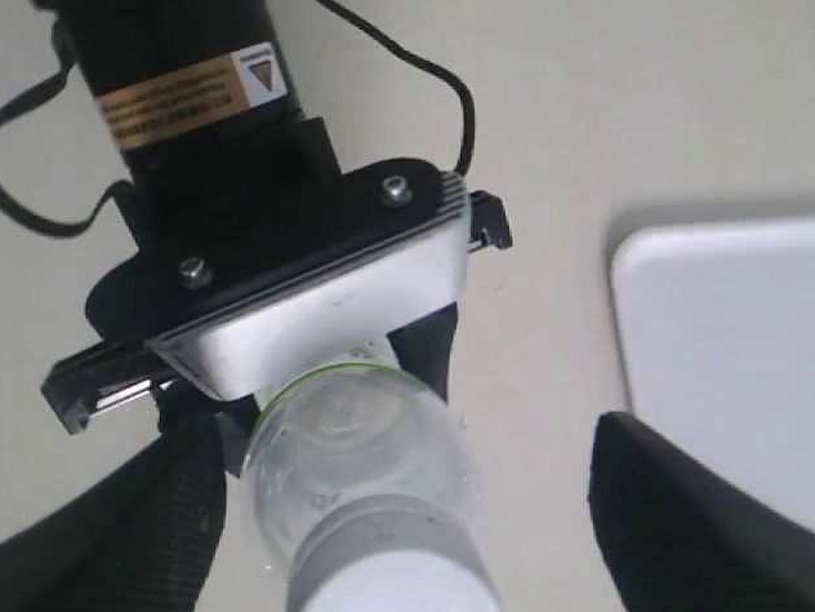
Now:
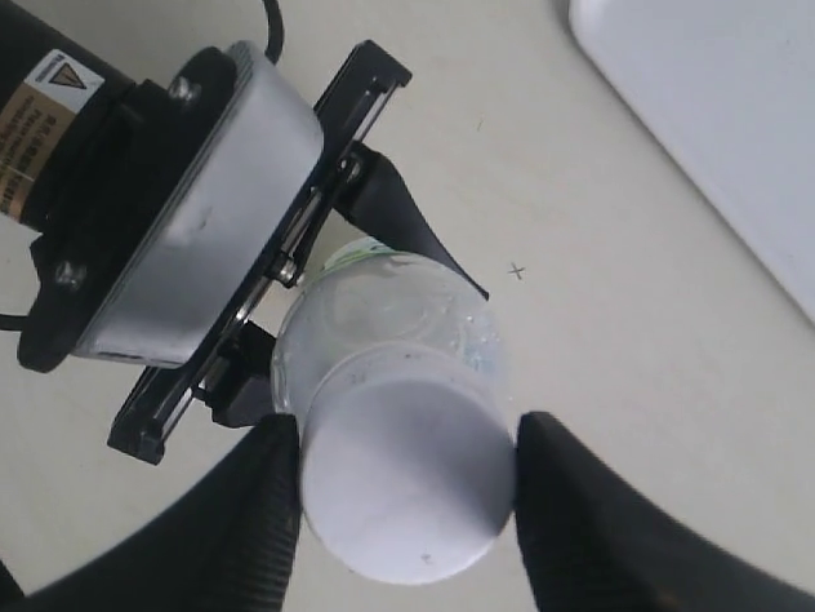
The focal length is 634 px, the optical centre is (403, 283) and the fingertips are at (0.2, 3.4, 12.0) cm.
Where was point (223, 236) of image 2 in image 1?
[344, 322]
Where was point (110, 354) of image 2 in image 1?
[180, 361]
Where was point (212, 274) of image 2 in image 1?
[311, 345]
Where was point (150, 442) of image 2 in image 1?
[80, 409]
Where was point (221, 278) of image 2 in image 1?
[314, 352]
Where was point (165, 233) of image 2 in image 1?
[308, 292]
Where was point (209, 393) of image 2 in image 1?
[165, 397]
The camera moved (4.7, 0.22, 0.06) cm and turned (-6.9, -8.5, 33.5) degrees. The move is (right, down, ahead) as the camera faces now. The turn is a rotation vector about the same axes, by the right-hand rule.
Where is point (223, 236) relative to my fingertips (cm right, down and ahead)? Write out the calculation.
Same point in image 1: (344, 322)
Lens distortion: small
Corrected for the turn = (344, 322) rotated by (6.9, 8.5, -33.5) degrees = (443, 249)
Disparity in x = 443 - 223 = 220 px
Pixels from centre = 443 - 403 = 40 px
Depth = (focal length · move right - pixels from centre · move ahead) / disparity = (634 · 4.7 - 40 · 0.06) / 220 = (2979.8 - 2.4) / 220 = 2977.4 / 220 = 13.5 cm
Right of the camera = (x - centre x) · depth / focal length = (223 - 403) · 13.5 / 634 = -3.8 cm
Down from the camera = (y - centre y) · depth / focal length = (236 - 283) · 13.5 / 634 = -1.0 cm
Offset = (right, down, depth) - fingertips = (-3.8, -1.0, 13.5) - (0.2, 3.4, 12.0) = (-4.0, -4.4, 1.5) cm
Would closing now pinch that exact spot? no
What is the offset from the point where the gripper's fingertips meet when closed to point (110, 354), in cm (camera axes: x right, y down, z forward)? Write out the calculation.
Same point in image 1: (180, 361)
Lens distortion: small
Corrected for the turn = (180, 361) rotated by (6.9, 8.5, -33.5) degrees = (333, 365)
Disparity in x = 333 - 110 = 223 px
Pixels from centre = 333 - 403 = -70 px
Depth = (focal length · move right - pixels from centre · move ahead) / disparity = (634 · 4.7 - (-70) · 0.06) / 223 = (2979.8 - (-4.2)) / 223 = 2984 / 223 = 13.4 cm
Right of the camera = (x - centre x) · depth / focal length = (110 - 403) · 13.4 / 634 = -6.2 cm
Down from the camera = (y - centre y) · depth / focal length = (354 - 283) · 13.4 / 634 = 1.5 cm
Offset = (right, down, depth) - fingertips = (-6.2, 1.5, 13.4) - (0.2, 3.4, 12.0) = (-6.4, -1.9, 1.4) cm
Would closing now pinch that exact spot? no
